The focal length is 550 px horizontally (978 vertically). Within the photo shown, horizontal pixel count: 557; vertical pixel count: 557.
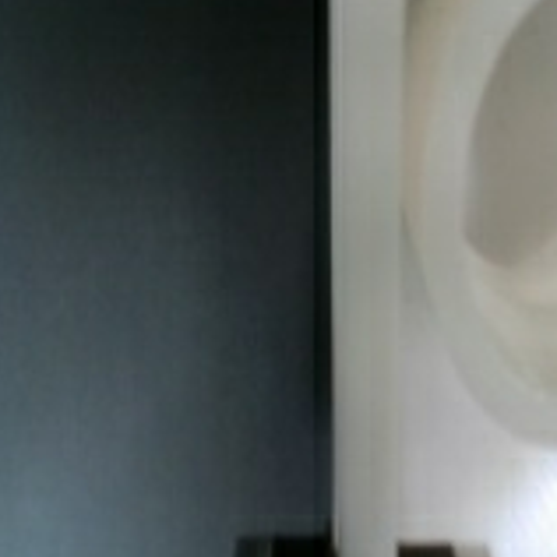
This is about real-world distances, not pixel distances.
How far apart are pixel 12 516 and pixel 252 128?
0.058 meters

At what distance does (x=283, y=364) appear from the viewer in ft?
0.306

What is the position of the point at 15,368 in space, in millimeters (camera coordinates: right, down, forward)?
(-43, 8, 96)

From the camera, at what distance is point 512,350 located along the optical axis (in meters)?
0.102

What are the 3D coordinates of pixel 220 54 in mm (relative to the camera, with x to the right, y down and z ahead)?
(-9, -19, 85)

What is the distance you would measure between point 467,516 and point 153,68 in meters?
0.083

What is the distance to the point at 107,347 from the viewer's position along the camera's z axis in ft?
0.311

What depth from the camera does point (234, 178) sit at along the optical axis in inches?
3.47

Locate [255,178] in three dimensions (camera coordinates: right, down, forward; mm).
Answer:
(-4, -9, 88)

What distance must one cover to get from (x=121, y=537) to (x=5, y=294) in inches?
1.19

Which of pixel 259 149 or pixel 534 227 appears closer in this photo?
pixel 259 149

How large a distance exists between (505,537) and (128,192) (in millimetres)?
88

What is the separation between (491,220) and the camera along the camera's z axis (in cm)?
10.8

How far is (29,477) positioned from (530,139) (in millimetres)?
98

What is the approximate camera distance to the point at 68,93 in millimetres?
88

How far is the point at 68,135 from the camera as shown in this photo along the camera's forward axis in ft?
0.291

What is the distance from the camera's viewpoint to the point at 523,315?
0.350 feet

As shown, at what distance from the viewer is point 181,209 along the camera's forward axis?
9.0 cm

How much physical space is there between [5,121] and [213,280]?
3.4cm
